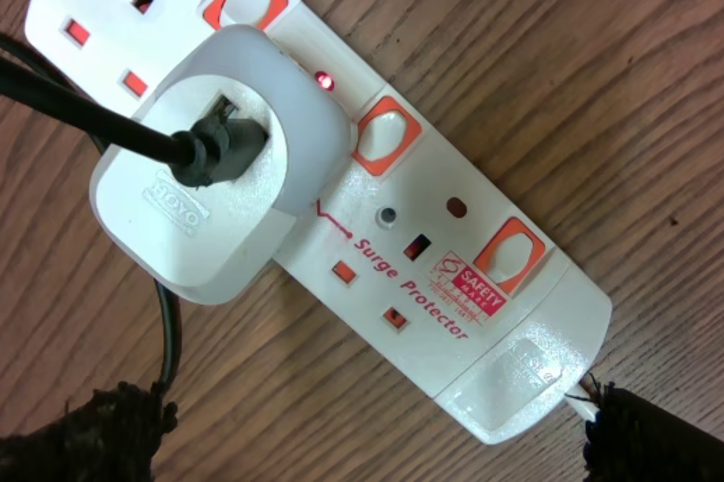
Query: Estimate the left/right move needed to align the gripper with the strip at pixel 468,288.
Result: right: 2.7 centimetres
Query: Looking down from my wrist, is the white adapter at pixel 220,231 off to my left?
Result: yep
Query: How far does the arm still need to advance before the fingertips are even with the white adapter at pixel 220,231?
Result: approx. 2.9 centimetres
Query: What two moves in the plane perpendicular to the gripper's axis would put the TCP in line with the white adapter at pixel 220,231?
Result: left: 3.9 centimetres / up: 2.8 centimetres
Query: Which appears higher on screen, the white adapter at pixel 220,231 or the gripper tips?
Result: the white adapter at pixel 220,231
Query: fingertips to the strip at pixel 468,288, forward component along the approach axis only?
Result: approx. 5.1 centimetres
